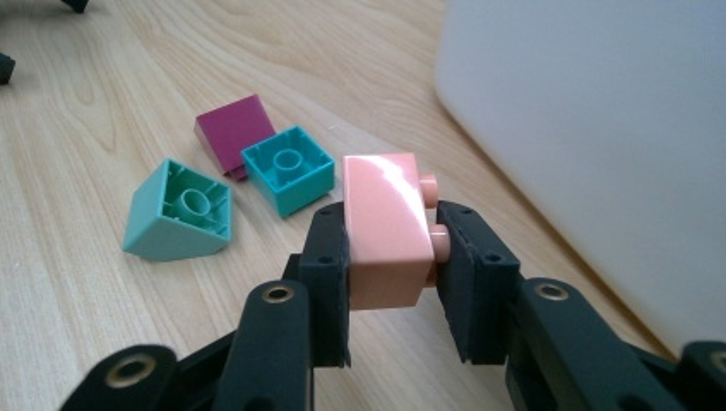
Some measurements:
In three-dimensional space, how far apart are the blue block at <180, 216> and the pink block at <235, 125> (inches)?
2
What depth does the camera see the pink block at <235, 125> at (inches)?
7
